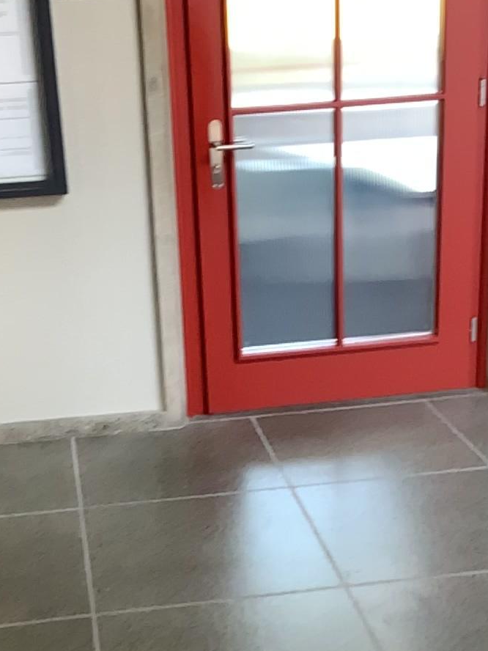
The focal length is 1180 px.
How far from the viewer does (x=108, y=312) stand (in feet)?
13.8

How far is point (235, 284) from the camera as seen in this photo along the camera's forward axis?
14.2 feet

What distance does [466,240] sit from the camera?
4457mm

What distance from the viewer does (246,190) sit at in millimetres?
4245

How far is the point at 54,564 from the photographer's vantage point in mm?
3281

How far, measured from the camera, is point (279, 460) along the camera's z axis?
3977 mm

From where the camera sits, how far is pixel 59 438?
13.8 ft

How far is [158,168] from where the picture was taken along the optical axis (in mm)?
4115

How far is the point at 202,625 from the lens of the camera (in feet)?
9.60
